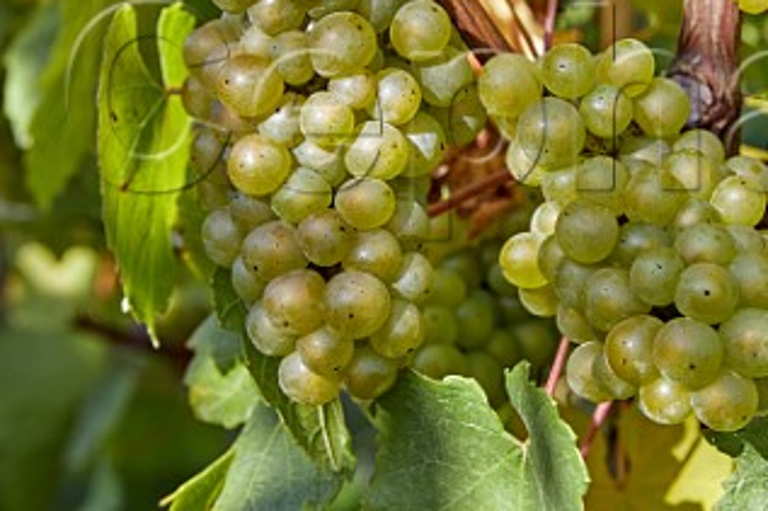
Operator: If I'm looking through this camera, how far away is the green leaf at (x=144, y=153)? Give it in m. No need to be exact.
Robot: 0.58
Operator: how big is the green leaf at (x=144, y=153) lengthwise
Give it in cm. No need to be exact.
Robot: 8
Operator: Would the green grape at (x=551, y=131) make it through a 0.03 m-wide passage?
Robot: yes
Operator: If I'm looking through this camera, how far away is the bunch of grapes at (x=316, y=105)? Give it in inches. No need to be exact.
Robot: 20
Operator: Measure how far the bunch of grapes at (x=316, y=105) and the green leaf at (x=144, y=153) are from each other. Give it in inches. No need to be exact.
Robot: 4
